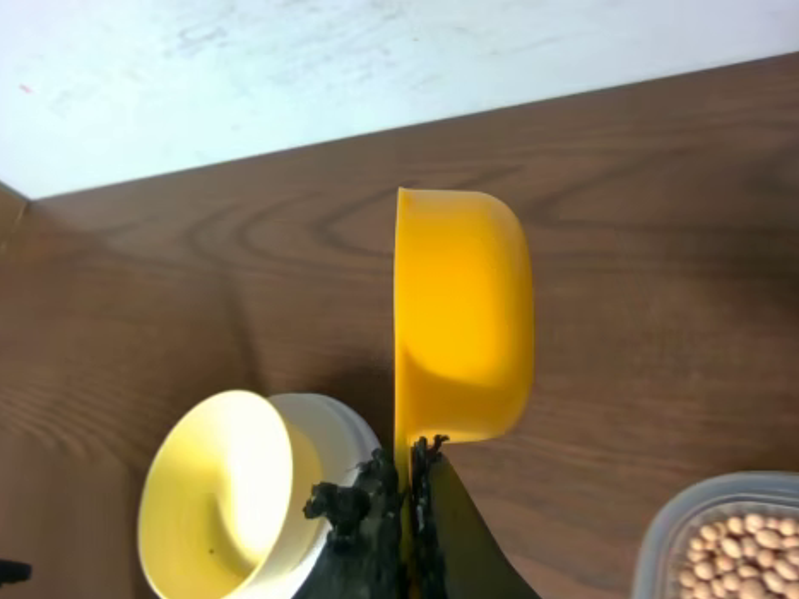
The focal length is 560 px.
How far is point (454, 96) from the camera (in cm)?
45.6
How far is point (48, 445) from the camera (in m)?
0.576
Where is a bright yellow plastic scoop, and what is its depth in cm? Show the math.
Location: (461, 249)
Opposite edges: (463, 192), (463, 440)
Size in the image = 440 − 192 = 248 px
True size ≈ 4.9 cm
Distance from the camera = focal length × true size ÷ size in the image = 560 × 4.9 ÷ 248 = 11.1 cm
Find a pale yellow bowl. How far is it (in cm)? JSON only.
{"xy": [226, 533], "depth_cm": 35.3}
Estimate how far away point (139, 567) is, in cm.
43.2
